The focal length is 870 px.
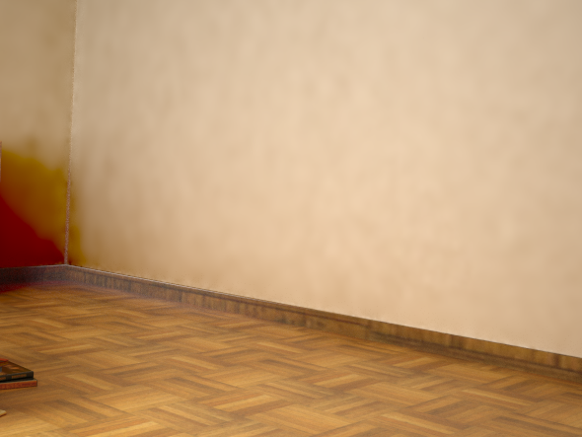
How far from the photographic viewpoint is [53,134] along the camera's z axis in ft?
18.7

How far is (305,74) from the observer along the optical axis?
14.6 ft

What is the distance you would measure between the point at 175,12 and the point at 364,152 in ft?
5.36

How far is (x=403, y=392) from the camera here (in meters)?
3.27

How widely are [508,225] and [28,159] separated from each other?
3199 millimetres

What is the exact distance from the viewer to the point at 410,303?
409 centimetres

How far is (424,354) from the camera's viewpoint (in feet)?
13.0

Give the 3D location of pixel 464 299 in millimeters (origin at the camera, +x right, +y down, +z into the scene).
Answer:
(752, 349, 3909)

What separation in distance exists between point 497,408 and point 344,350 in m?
0.97

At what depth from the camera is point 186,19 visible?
198 inches

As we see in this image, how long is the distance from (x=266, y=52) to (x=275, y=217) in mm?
884

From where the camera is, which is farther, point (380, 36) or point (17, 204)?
point (17, 204)

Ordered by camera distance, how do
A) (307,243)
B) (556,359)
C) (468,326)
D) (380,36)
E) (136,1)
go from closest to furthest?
(556,359) < (468,326) < (380,36) < (307,243) < (136,1)

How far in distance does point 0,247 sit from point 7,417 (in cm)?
298

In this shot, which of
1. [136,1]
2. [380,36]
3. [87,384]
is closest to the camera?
[87,384]

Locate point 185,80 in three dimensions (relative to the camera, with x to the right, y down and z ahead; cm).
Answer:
(-62, -81, 505)

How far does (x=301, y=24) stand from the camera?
14.7 ft

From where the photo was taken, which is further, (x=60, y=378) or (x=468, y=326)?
(x=468, y=326)

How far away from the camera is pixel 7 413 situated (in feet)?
8.89

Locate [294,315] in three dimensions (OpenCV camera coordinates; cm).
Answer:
(1, 49, 453)

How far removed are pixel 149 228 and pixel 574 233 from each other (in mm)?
2610

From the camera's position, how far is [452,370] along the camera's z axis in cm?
368

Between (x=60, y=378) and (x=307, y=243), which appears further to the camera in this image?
(x=307, y=243)
